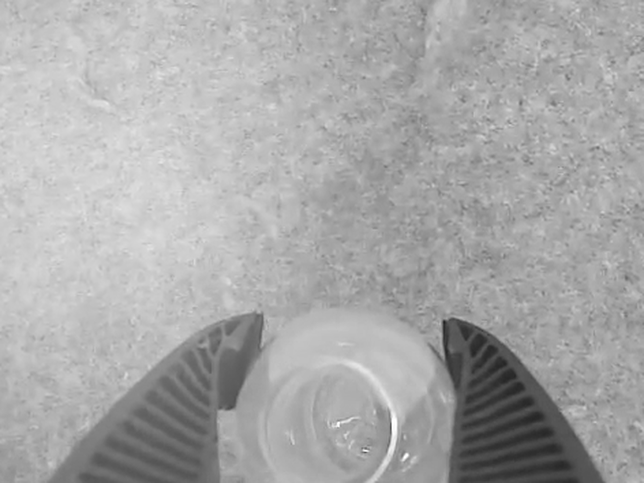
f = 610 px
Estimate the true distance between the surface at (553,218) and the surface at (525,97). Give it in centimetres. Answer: 6.4 cm
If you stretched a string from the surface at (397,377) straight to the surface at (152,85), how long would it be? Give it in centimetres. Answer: 21.8 cm
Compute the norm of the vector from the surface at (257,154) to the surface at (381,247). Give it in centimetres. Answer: 7.1 cm
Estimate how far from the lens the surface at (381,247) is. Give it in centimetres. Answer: 26.9 cm
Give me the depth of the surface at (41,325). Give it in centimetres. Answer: 25.6 cm
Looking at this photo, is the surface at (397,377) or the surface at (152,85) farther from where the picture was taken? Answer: the surface at (152,85)
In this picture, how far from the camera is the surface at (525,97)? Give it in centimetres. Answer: 29.6 cm
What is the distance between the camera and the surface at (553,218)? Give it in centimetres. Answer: 27.5 cm
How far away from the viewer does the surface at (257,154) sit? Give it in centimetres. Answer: 28.3 cm
